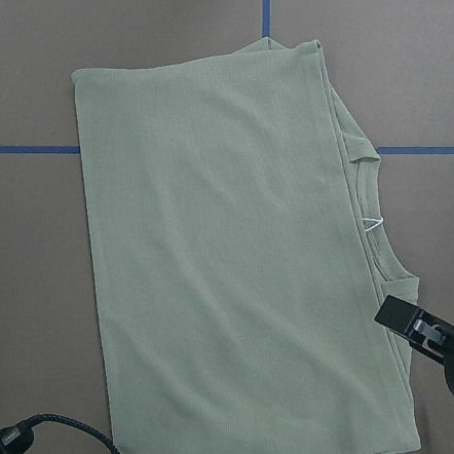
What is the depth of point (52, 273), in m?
0.841
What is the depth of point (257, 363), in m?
0.791
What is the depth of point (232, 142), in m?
0.890
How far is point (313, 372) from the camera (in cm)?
79.1
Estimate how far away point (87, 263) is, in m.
0.846
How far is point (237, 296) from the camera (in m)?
0.819
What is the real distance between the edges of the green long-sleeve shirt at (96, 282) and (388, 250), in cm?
34.1
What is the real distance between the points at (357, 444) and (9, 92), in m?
0.616
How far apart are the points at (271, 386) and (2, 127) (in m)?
0.470
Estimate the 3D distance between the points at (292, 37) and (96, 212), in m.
0.352
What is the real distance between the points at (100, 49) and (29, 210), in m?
0.238
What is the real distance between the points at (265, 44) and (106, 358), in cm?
44.6
